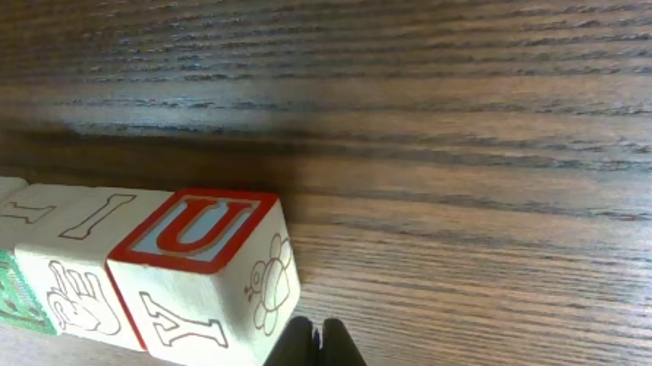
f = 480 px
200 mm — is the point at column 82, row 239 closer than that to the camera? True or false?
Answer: true
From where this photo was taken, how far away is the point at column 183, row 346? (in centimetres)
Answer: 10.5 cm
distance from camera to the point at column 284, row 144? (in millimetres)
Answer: 107 mm
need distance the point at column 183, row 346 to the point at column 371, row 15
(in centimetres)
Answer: 8.0 cm
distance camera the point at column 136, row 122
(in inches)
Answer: 4.7 in
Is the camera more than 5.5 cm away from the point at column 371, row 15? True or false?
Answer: true
